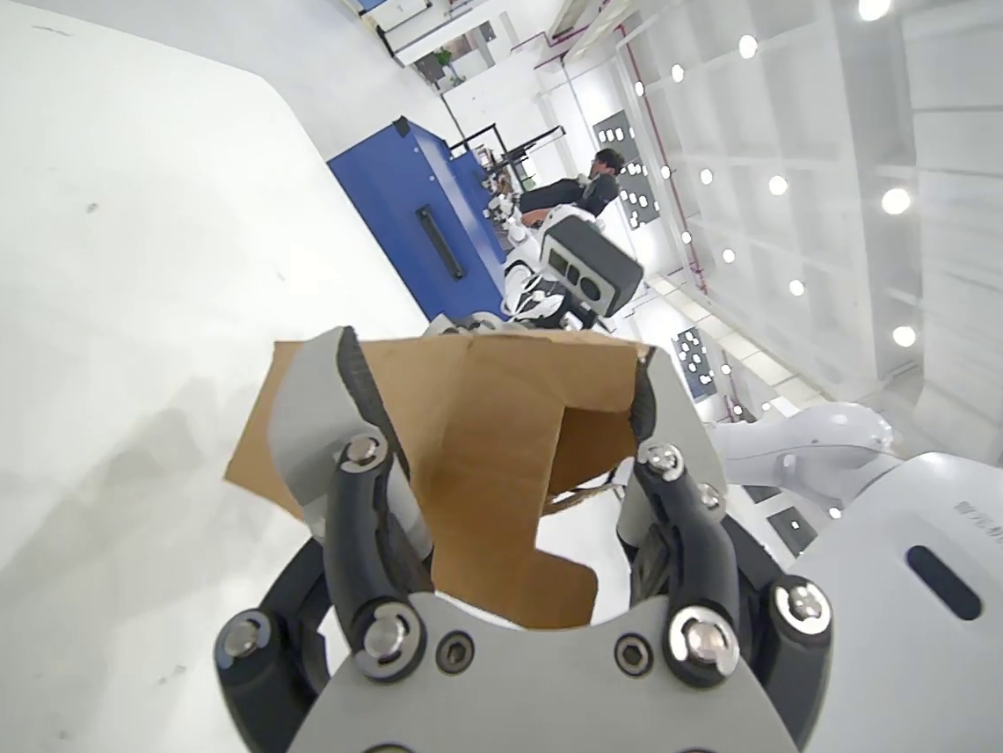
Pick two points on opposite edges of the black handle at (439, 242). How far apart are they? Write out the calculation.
True span ≈ 13.6 cm
Edges: (420, 208), (460, 279)
Span in the image = √((460 - 420)² + (279 - 208)²) = 81 px
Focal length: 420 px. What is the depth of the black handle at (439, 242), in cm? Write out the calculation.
Depth = focal length · true span / span in the image = 420 · 13.6 / 81 = 70.5 cm
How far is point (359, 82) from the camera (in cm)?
382.9
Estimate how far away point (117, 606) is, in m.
0.163
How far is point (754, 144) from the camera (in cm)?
481.2
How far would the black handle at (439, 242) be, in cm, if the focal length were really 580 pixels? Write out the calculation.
Depth = focal length · true span / span in the image = 580 · 13.6 / 81 = 97.4 cm
